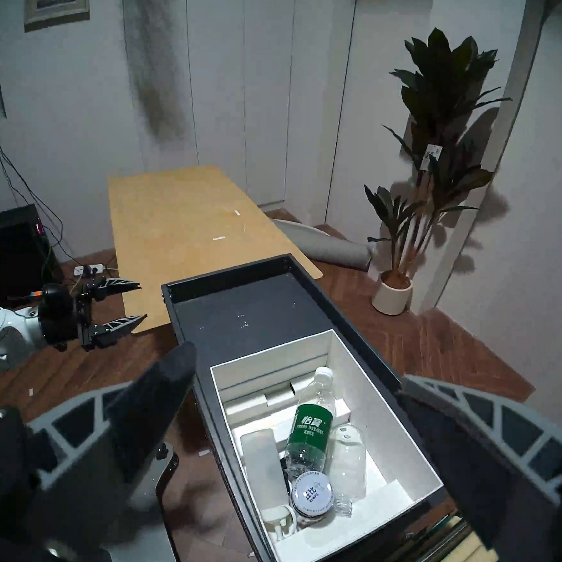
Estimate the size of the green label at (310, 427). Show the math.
Real size ≈ 6.1 cm
Endpoints: (307, 444), (316, 404)
Size in the image = √((316 - 307)² + (444 - 404)²) = 41 px
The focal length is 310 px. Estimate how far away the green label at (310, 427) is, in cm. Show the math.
Distance from the camera = focal length · real size / size in the image = 310 · 6.1 / 41 = 46.1 cm
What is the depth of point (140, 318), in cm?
52.3
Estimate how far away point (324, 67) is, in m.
2.066
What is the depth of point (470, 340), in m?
1.875
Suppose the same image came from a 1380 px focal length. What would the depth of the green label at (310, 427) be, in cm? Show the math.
Distance from the camera = focal length · real size / size in the image = 1380 · 6.1 / 41 = 205.3 cm
